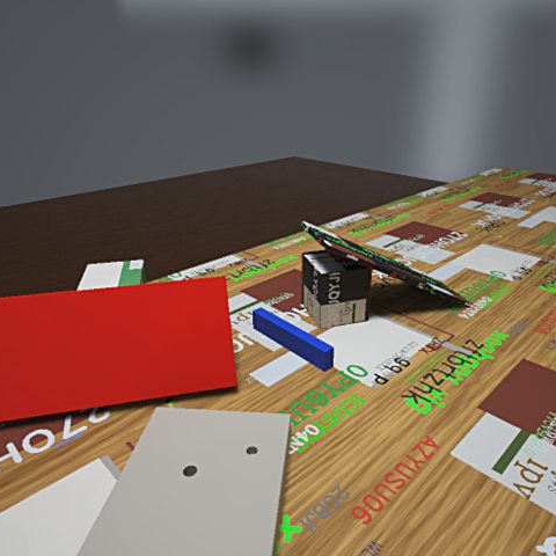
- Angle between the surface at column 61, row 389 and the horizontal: 62°
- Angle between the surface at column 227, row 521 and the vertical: 90°
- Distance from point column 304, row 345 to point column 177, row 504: 6.5 inches
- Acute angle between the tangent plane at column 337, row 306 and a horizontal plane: 90°
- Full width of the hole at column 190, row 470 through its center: 0.3 inches
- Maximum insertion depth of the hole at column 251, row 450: 0.2 inches
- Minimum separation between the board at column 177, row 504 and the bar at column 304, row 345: 2.9 inches
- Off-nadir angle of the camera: 66°
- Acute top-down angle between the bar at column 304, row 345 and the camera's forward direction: 40°
